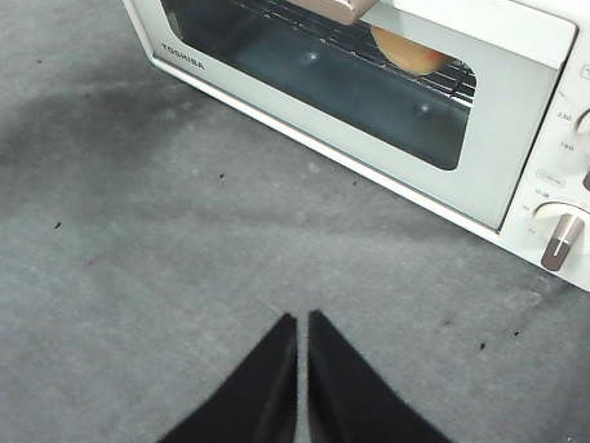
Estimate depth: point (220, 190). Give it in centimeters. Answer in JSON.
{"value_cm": 43.2}
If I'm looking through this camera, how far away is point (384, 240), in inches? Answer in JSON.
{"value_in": 15.7}
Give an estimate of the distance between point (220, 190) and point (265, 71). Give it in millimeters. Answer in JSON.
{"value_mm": 104}
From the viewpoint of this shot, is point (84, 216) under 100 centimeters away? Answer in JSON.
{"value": true}
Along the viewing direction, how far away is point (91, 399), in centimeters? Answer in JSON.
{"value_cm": 36.4}
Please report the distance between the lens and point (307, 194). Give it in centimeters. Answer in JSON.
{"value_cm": 42.3}
